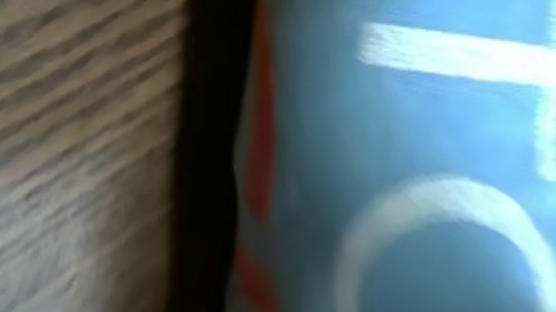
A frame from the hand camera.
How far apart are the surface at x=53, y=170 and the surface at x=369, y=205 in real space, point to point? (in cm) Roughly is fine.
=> Around 5cm, point to point.
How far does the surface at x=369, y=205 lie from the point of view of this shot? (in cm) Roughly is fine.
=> Roughly 9cm from the viewpoint.
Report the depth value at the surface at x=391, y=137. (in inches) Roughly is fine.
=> The surface at x=391, y=137 sits about 3in away.
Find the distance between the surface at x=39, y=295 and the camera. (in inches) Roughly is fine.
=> Depth: 4in.
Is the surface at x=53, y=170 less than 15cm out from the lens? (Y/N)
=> Y
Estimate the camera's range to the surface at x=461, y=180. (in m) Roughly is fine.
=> 0.09m.
